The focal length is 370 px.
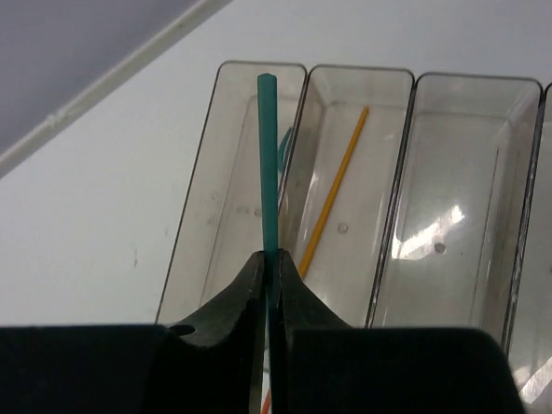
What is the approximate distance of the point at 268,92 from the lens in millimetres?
125

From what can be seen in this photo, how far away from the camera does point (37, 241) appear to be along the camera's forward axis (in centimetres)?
42.7

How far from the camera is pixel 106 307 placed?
37.8 cm

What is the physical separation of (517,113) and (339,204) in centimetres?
15.1

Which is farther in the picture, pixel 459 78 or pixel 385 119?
pixel 385 119

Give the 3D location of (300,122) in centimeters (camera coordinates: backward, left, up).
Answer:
(-28.0, -1.9, 6.4)

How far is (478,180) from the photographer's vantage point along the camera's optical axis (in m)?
0.285

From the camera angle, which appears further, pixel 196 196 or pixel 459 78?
pixel 196 196

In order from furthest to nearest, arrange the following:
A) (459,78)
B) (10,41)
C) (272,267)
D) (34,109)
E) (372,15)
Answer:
(34,109)
(10,41)
(372,15)
(459,78)
(272,267)

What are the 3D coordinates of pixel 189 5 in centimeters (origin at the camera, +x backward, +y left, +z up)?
(-41.8, 9.7, 22.8)

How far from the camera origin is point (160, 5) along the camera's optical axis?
402 mm

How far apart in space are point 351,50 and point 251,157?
5.37 inches

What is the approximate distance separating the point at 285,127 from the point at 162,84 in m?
0.160

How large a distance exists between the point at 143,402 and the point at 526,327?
0.305 metres

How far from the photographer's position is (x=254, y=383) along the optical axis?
0.074 metres

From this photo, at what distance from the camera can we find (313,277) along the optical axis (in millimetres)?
313

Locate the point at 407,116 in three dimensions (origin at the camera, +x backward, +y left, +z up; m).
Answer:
(-0.256, -0.092, 0.064)

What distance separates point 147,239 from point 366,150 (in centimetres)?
23.2

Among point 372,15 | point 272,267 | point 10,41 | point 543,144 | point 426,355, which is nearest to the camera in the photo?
point 426,355

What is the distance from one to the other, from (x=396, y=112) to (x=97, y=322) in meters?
0.356

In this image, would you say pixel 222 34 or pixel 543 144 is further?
pixel 222 34

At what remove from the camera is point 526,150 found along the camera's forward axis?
267mm

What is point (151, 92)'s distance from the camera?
0.414m
